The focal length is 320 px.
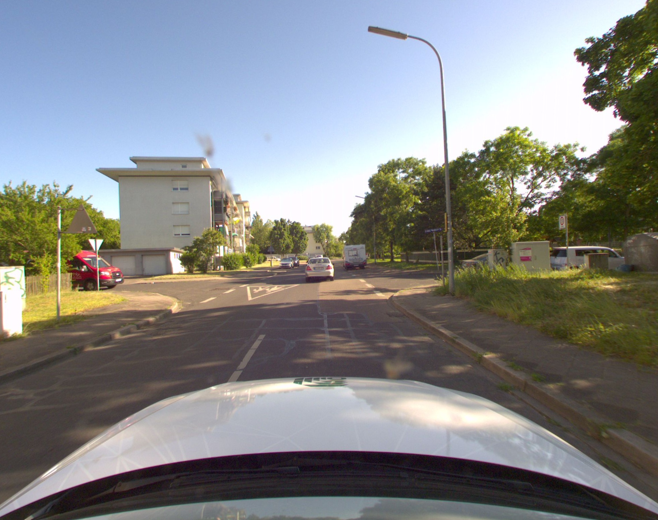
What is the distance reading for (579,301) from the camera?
22.2 ft

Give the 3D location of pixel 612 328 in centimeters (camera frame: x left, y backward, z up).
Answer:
(-423, -505, -100)

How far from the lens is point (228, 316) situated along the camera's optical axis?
8.84 meters

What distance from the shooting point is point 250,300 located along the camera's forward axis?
11791mm

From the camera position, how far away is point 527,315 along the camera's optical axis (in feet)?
21.8

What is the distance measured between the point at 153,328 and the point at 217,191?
114 feet

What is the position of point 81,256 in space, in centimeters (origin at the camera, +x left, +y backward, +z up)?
(1451, -1823, 19)

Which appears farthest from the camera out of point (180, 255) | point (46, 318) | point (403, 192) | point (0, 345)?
point (180, 255)

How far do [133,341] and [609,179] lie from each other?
652 inches

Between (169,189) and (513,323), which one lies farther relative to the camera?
(169,189)

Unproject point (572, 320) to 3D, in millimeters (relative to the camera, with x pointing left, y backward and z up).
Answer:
(-4086, -5653, -1010)

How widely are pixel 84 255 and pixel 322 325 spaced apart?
18343 mm

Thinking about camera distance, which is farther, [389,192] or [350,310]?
[389,192]

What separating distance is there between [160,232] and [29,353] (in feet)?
118

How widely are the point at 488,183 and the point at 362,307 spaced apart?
25.2m

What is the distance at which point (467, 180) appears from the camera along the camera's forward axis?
2396 centimetres

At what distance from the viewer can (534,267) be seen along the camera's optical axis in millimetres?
14462

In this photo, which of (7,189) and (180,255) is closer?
(7,189)

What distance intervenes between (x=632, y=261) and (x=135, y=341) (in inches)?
759

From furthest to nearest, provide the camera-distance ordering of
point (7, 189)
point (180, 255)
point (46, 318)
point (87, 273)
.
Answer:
point (180, 255)
point (87, 273)
point (7, 189)
point (46, 318)

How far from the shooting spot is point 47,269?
41.5 feet

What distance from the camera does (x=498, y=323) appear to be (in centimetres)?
672

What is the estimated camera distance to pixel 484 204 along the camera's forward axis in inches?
587
